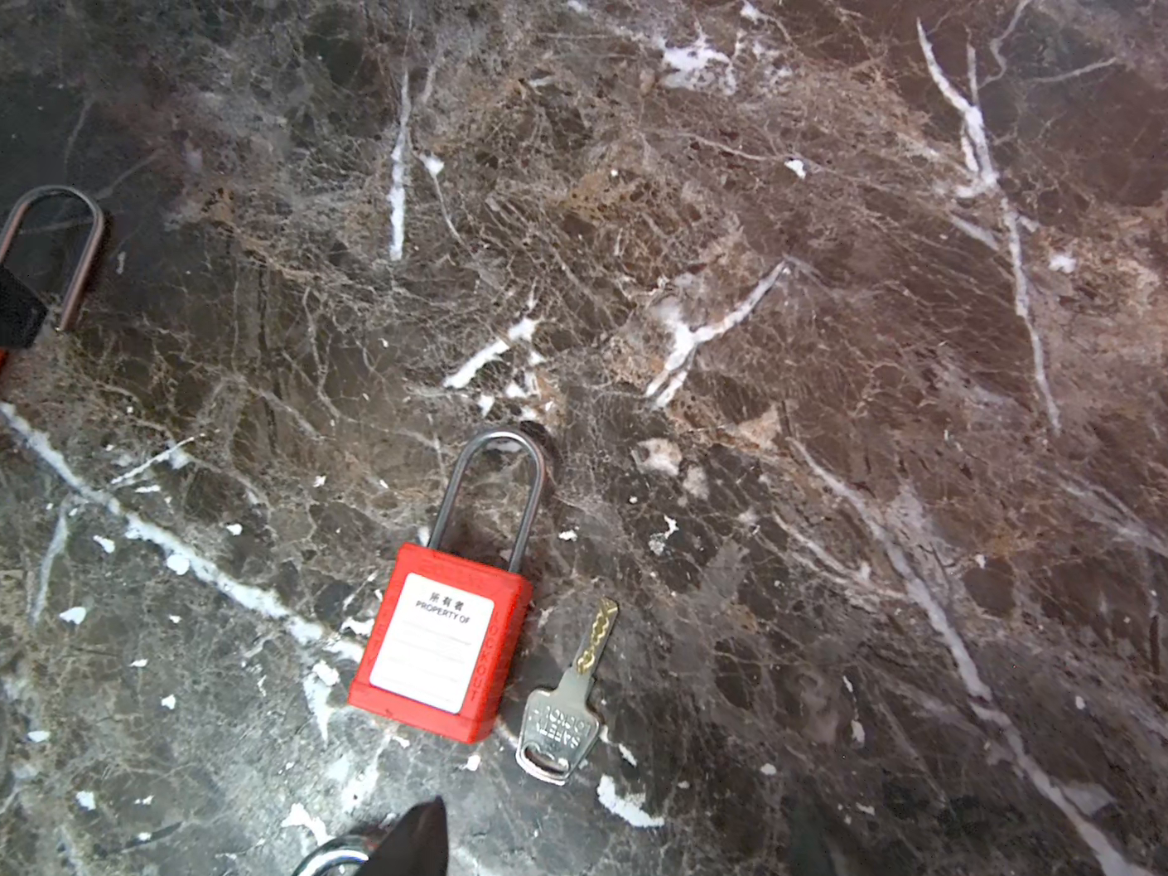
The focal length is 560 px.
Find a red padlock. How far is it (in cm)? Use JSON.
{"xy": [446, 631], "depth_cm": 16.0}
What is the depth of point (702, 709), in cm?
17.1
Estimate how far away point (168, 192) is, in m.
0.22
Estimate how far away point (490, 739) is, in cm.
17.2
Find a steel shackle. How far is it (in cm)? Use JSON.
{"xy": [490, 435], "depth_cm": 18.3}
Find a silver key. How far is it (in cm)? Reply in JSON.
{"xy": [562, 725], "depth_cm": 16.9}
